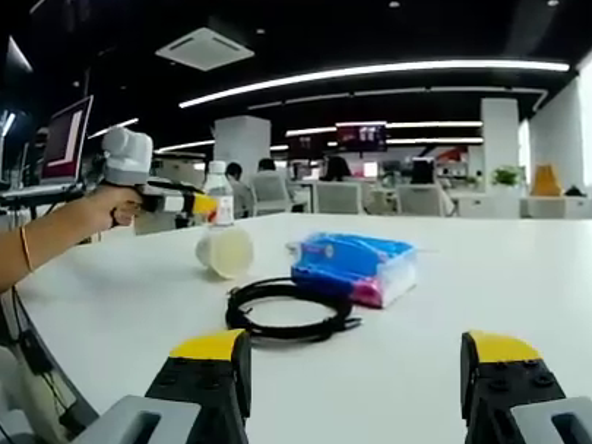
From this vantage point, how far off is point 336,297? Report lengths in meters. 0.34 m
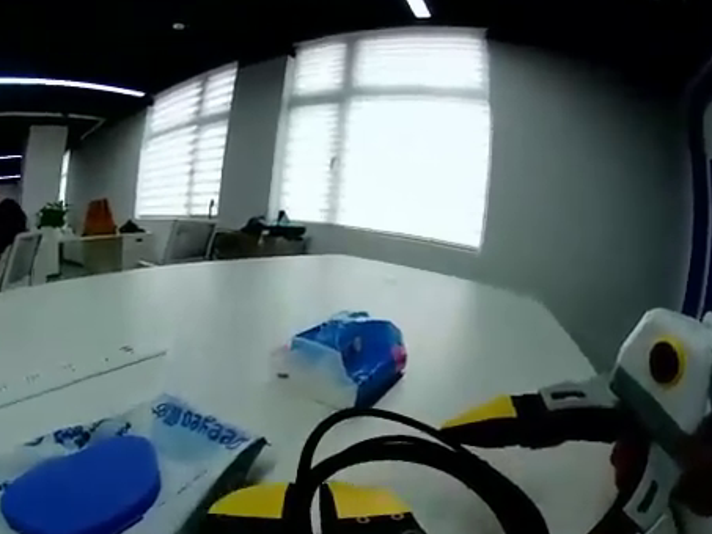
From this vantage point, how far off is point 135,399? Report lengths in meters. 0.23 m
